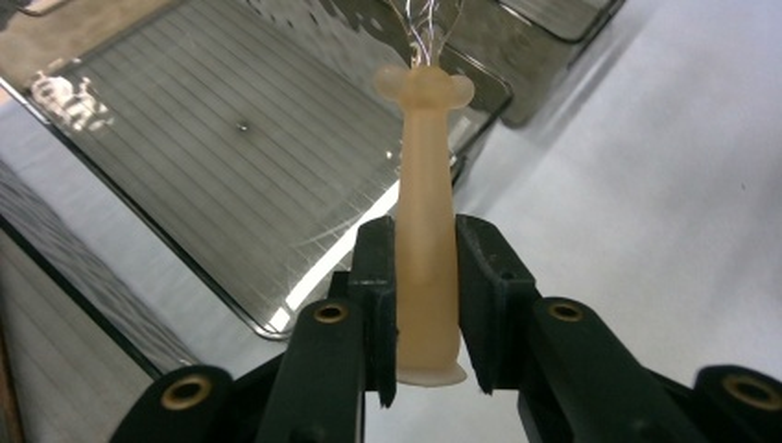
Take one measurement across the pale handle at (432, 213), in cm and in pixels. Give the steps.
Actual size ≈ 7.0 cm
Edges: (422, 64), (445, 385)
Apparent size = sqrt((445 - 422)^2 + (385 - 64)^2) = 322 px
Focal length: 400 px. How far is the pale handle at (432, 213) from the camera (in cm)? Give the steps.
Depth = focal length * actual size / apparent size = 400 * 7.0 / 322 = 8.7 cm
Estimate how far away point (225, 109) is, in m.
0.259
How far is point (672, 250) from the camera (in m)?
0.244
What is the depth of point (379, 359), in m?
0.073
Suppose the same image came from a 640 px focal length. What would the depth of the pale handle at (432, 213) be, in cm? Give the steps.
Depth = focal length * actual size / apparent size = 640 * 7.0 / 322 = 13.9 cm
